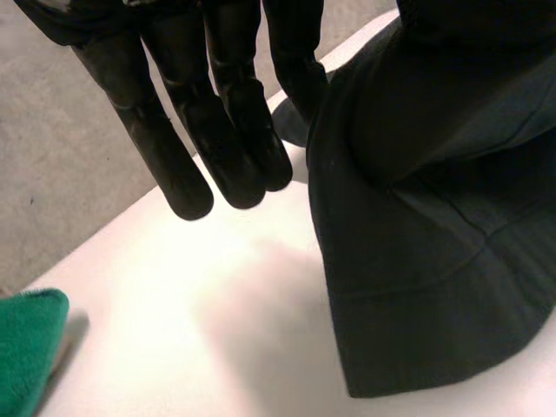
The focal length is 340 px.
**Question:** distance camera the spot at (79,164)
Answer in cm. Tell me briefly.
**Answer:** From where the picture was taken, the spot at (79,164) is about 55.2 centimetres away.

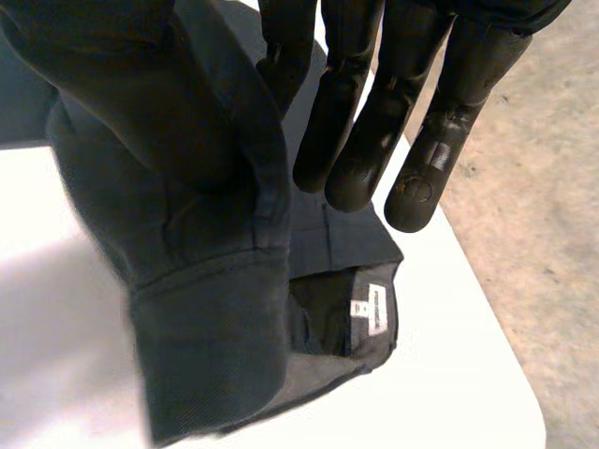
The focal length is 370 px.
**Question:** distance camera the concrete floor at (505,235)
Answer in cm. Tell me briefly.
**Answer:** From where the picture was taken, the concrete floor at (505,235) is about 60.9 centimetres away.

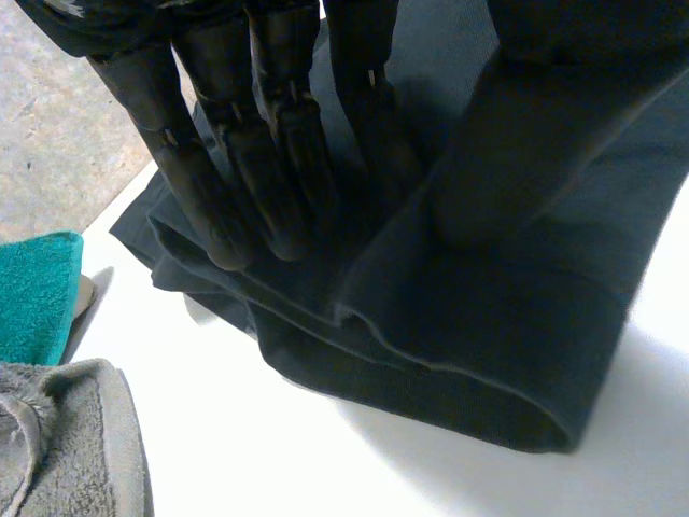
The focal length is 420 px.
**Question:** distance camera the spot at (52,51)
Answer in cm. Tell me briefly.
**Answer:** From where the picture was taken, the spot at (52,51) is about 52.0 centimetres away.

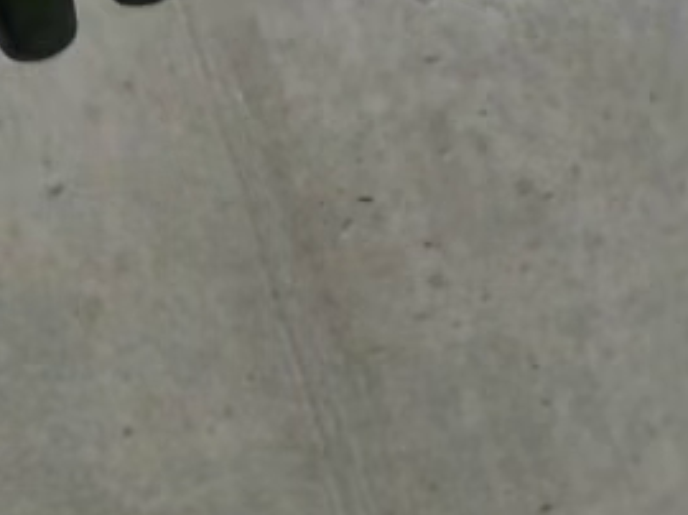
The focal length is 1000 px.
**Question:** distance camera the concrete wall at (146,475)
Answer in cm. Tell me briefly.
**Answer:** From where the picture was taken, the concrete wall at (146,475) is about 65.9 centimetres away.

